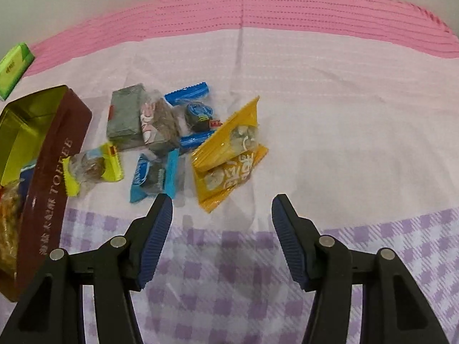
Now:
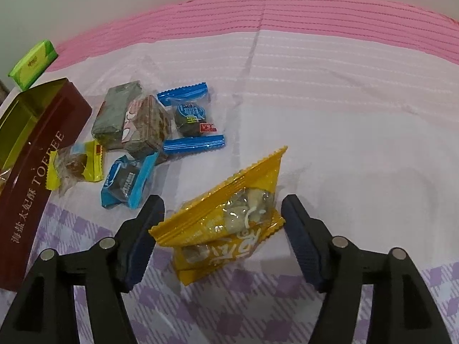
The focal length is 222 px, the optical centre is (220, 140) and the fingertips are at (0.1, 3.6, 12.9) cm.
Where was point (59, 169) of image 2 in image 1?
[77, 175]
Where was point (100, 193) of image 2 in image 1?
[129, 191]
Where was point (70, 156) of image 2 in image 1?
[89, 161]
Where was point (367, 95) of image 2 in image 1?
[345, 87]
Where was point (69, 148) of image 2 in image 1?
[84, 153]
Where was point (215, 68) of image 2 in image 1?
[209, 67]
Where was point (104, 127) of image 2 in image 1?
[120, 130]
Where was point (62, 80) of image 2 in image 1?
[62, 87]
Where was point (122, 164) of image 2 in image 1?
[148, 162]
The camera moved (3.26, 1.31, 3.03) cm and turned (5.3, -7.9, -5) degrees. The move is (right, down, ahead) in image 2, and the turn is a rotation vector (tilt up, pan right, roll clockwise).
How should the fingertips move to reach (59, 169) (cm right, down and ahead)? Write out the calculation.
In image 1: (77, 175)
Lens distortion: too large to triangulate
Depth ≈ 15.7 cm
Right of the camera ≈ -14.3 cm
Down from the camera ≈ 2.5 cm
From the fingertips = (right, down, depth) − fingertips = (-14.3, 2.5, 15.7) − (0.1, 3.6, 12.9) = (-14.4, -1.1, 2.8) cm
Is that point where the fingertips would close? no
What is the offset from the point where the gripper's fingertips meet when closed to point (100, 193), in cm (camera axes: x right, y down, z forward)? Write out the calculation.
In image 1: (129, 191)
Lens distortion: too large to triangulate
Depth ≈ 14.2 cm
Right of the camera ≈ -8.8 cm
Down from the camera ≈ 3.8 cm
From the fingertips = (right, down, depth) − fingertips = (-8.8, 3.8, 14.2) − (0.1, 3.6, 12.9) = (-8.9, 0.2, 1.3) cm
Is that point where the fingertips would close? no
